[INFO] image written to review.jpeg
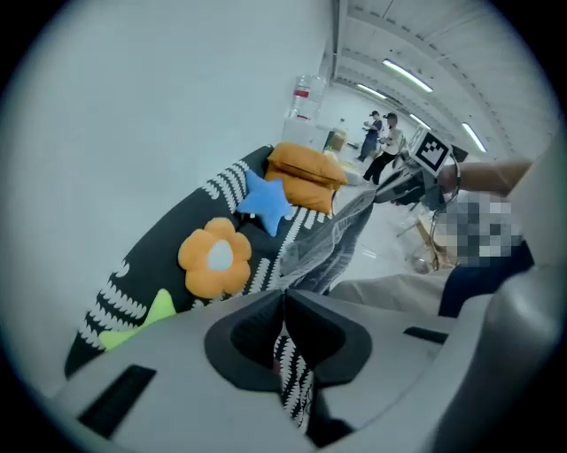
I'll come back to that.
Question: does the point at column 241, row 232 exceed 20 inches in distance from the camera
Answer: yes

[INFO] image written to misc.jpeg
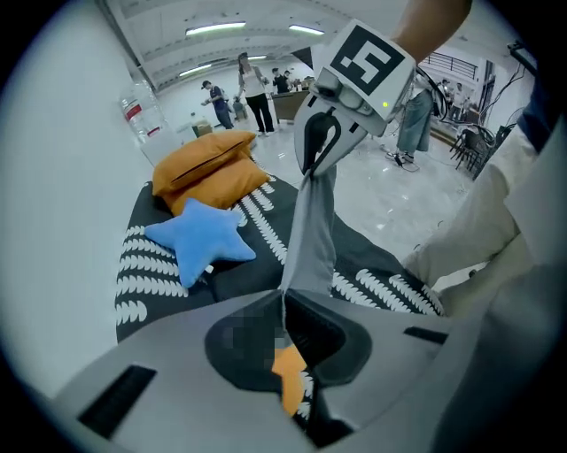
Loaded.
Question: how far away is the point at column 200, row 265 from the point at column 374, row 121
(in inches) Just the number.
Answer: 19.6

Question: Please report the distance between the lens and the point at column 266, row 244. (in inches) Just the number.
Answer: 20.7

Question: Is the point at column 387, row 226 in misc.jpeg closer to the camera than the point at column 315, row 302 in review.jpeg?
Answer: no

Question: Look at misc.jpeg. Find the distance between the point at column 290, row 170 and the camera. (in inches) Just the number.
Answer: 66.1

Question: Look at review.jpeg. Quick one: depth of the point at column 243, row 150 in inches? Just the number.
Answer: 27.7

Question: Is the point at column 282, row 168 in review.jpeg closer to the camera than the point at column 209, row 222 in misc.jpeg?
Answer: no

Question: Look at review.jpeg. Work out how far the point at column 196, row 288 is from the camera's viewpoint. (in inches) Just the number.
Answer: 15.3

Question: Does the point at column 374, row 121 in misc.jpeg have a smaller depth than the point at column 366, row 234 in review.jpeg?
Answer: yes

